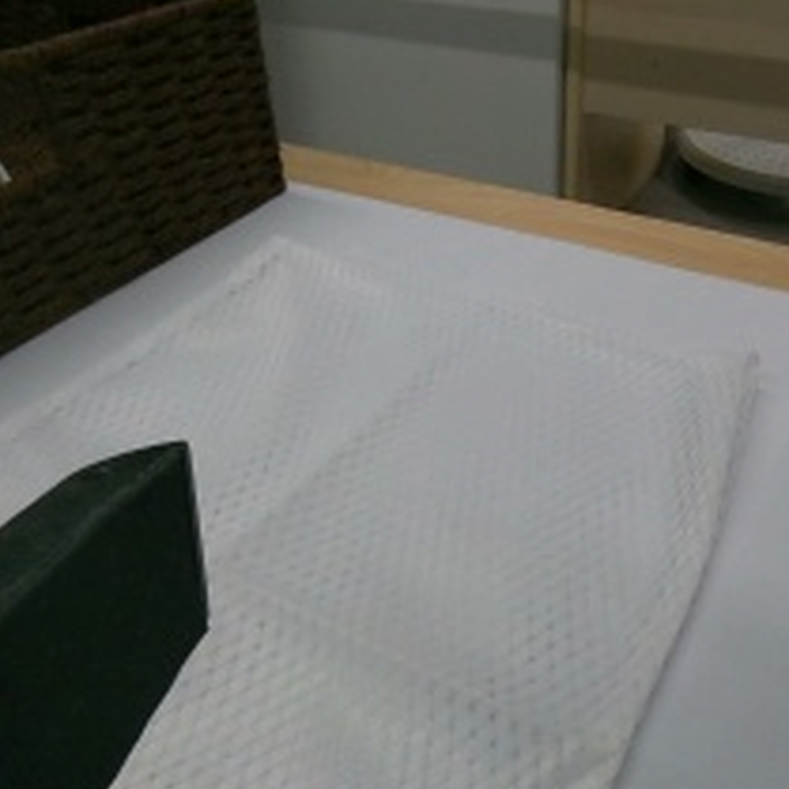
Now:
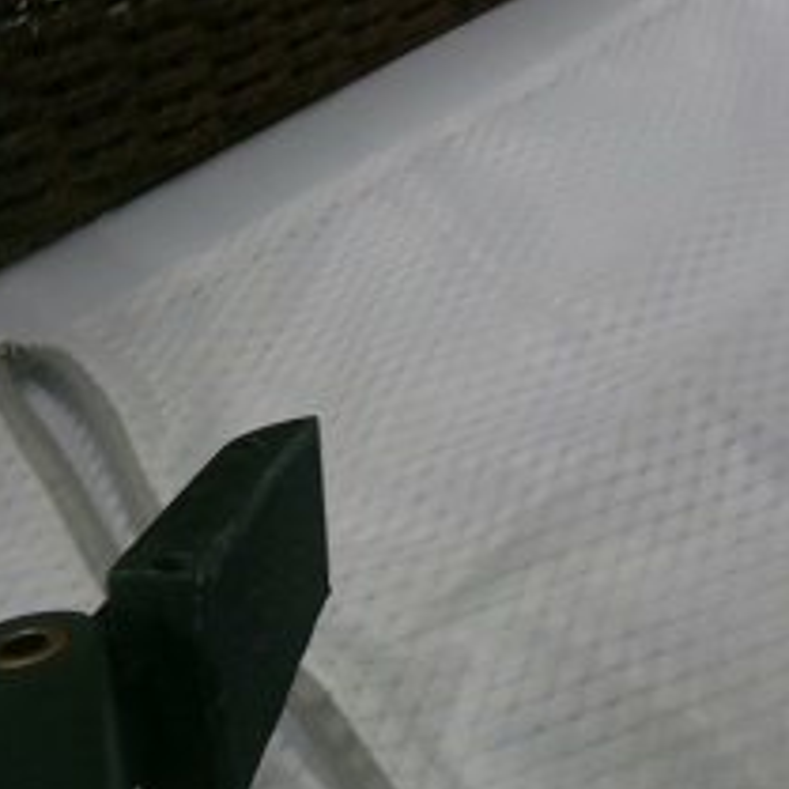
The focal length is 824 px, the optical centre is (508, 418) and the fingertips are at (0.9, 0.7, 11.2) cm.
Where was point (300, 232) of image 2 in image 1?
out of view
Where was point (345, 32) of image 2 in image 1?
out of view
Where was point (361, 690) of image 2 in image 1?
out of view
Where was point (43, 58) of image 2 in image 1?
out of view
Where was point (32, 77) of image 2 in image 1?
out of view
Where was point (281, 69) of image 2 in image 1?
out of view
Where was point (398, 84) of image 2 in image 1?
[16, 368]
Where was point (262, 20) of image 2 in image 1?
out of view
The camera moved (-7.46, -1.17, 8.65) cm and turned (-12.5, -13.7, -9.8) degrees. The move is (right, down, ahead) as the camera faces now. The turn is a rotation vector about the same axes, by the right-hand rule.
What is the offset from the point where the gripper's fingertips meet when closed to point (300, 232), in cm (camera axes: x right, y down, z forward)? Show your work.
Match in image 1: out of view, so can't triangulate
Depth ~ 25.3 cm
Right of the camera = (x - centre x) * depth / focal length = (300 - 508) * 25.3 / 824 = -6.4 cm
Down from the camera = (y - centre y) * depth / focal length = (232 - 418) * 25.3 / 824 = -5.7 cm
From the fingertips = (right, down, depth) - fingertips = (-6.4, -5.7, 25.3) - (0.9, 0.7, 11.2) = (-7.3, -6.4, 14.1) cm
If I closed now, would that point be between the fingertips? no
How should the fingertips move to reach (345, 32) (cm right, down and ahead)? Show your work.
Match in image 1: out of view, so can't triangulate
Depth ~ 29.5 cm
Right of the camera = (x - centre x) * depth / focal length = (345 - 508) * 29.5 / 824 = -5.8 cm
Down from the camera = (y - centre y) * depth / focal length = (32 - 418) * 29.5 / 824 = -13.8 cm
From the fingertips = (right, down, depth) - fingertips = (-5.8, -13.8, 29.5) - (0.9, 0.7, 11.2) = (-6.7, -14.5, 18.3) cm
If I closed now, would that point be between the fingertips? no
